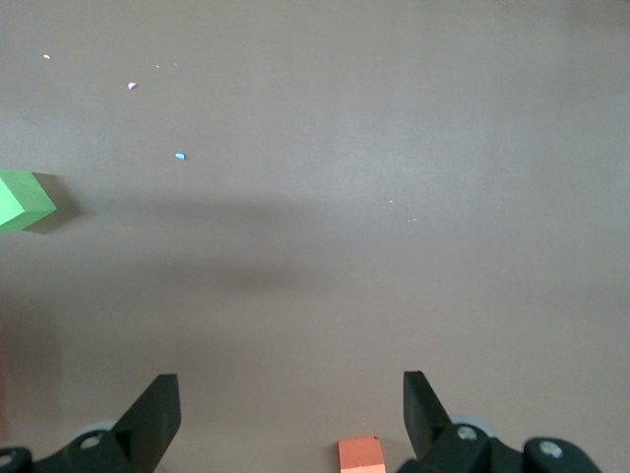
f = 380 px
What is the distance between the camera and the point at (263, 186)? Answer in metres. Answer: 0.513 m.
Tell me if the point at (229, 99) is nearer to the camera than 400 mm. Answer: No.
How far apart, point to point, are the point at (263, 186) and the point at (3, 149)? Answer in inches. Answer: 13.7 in.
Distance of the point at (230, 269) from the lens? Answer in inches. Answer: 20.7 in.
